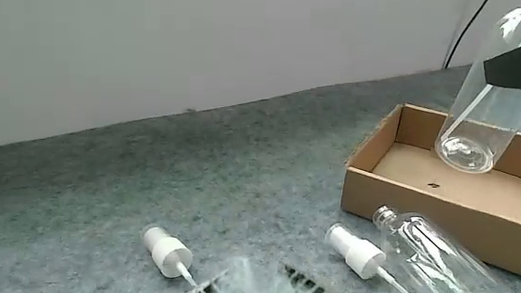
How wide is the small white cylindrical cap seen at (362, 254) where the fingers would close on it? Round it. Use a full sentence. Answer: The small white cylindrical cap seen at (362, 254) measures 2cm across.
